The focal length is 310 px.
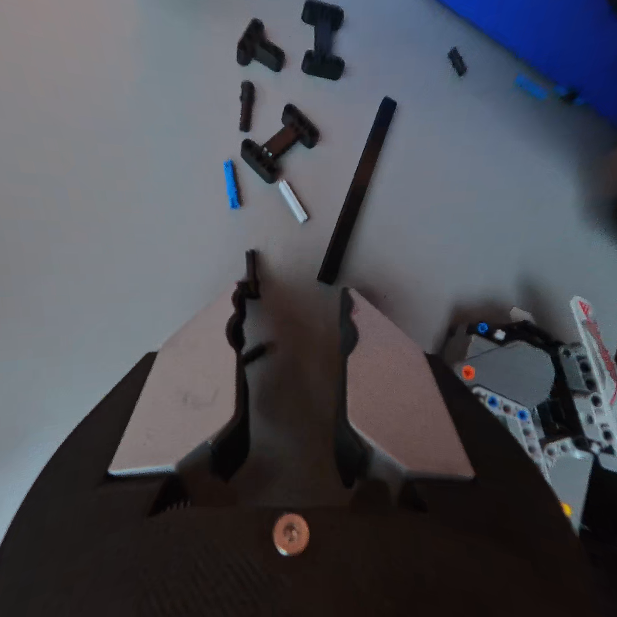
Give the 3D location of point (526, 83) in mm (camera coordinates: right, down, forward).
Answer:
(148, -153, 225)

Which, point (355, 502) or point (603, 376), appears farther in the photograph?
point (603, 376)

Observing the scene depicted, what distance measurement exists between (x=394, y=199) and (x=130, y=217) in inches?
5.64

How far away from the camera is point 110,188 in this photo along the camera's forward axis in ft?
0.469

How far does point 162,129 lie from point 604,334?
0.983 ft

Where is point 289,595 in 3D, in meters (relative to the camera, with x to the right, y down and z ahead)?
(-0.003, 0.040, 0.042)

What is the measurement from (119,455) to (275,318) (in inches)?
3.94

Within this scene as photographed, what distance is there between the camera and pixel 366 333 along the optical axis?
0.334ft

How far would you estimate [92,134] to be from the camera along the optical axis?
144 mm

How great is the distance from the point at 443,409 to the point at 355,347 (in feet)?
0.095

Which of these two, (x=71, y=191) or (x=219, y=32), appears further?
(x=219, y=32)

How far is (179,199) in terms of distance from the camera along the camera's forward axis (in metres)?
0.152

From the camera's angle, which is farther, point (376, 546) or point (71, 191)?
point (71, 191)

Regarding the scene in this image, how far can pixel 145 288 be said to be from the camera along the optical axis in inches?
5.55

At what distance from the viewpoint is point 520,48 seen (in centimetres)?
22.5

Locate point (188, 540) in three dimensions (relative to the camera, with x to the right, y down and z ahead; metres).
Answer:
(-0.019, 0.037, 0.047)

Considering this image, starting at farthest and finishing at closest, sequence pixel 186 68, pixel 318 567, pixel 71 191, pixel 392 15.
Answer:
pixel 392 15 > pixel 186 68 > pixel 71 191 > pixel 318 567

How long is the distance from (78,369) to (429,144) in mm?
229

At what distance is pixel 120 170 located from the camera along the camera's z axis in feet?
0.477

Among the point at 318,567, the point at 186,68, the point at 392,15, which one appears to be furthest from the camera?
the point at 392,15

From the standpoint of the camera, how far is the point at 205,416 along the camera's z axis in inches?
2.81

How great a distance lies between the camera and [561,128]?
23.7 centimetres
